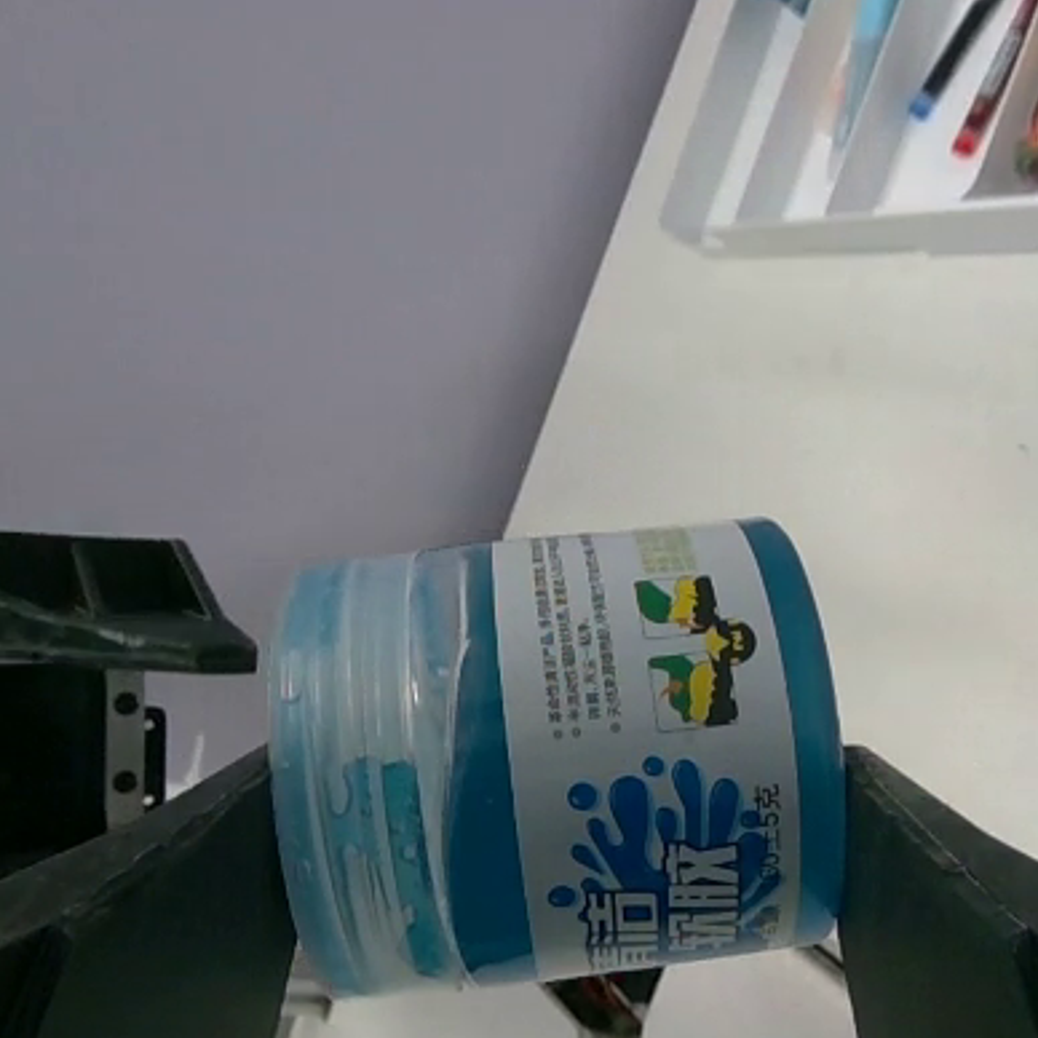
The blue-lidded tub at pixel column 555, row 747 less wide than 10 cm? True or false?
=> true
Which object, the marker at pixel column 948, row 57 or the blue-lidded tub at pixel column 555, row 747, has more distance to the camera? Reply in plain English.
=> The marker lies farther out.
